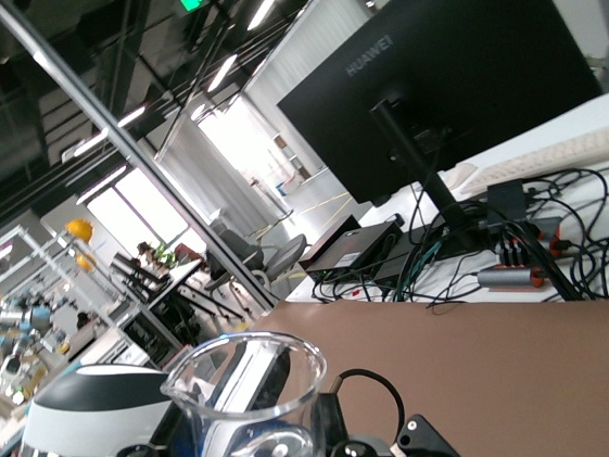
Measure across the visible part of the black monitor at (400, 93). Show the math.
Real size ≈ 51.6 cm
Edges: (308, 140), (558, 14)
Apparent size = √((558 − 308)² + (140 − 14)²) = 280 px
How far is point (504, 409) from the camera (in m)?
0.468
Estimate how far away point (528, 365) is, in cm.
49.4
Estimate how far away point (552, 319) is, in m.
0.525
